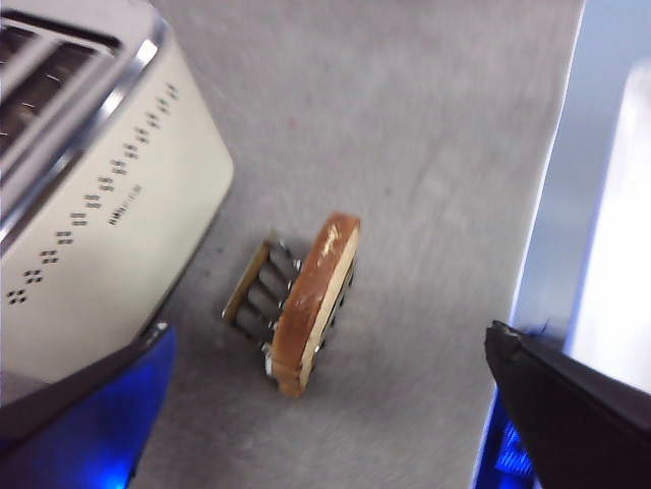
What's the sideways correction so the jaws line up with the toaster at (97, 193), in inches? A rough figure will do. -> Left 6in
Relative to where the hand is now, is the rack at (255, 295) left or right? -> Left
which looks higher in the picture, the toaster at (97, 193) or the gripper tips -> The toaster at (97, 193)
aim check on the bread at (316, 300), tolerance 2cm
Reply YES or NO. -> NO
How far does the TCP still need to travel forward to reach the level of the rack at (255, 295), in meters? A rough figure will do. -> About 0.21m
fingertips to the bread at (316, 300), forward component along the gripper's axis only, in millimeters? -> About 106mm
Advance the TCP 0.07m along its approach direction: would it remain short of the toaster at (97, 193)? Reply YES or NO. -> YES
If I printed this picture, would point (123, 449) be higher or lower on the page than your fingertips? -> Lower
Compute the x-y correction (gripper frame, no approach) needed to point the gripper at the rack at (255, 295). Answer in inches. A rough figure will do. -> Left 2in and down 4in
